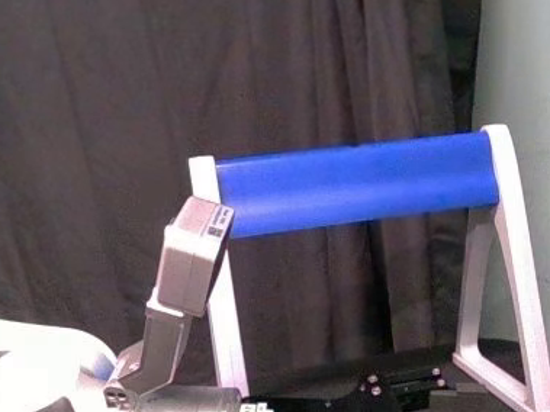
Between the surface at (401, 108) and the surface at (10, 31), which is further from where the shot was taken?
=> My answer is the surface at (10, 31).
If you measured from the camera, would the surface at (150, 215) or the surface at (153, 404) be closer?
=> That would be the surface at (153, 404).
Does the surface at (251, 32) fall at a range of less than 0.85 m from the camera? Answer yes or no.
=> No.
